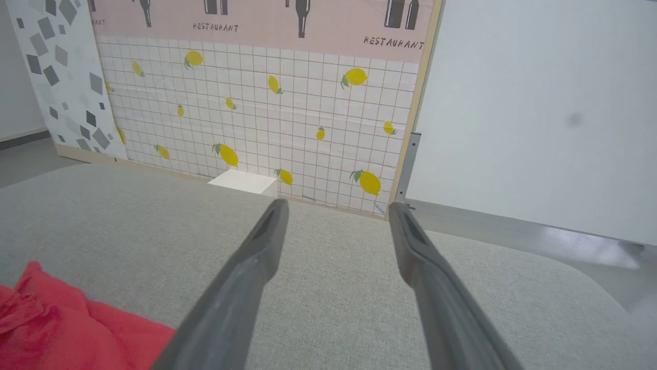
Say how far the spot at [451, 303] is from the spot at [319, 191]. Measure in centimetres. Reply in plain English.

Measured in 3D, the distance from the spot at [451, 303] to the spot at [319, 191] is 97.0 centimetres.

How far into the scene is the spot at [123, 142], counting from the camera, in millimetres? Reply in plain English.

In this image, the depth of the spot at [123, 142] is roughly 1181 millimetres.

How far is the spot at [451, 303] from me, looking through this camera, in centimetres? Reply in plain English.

Looking through the camera, the spot at [451, 303] is about 6.5 centimetres away.

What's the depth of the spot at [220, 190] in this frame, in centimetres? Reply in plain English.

The estimated depth of the spot at [220, 190] from the camera is 49.8 centimetres.

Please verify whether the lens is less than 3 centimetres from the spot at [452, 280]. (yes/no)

No

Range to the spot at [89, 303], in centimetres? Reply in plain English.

The spot at [89, 303] appears at a camera distance of 24.7 centimetres.

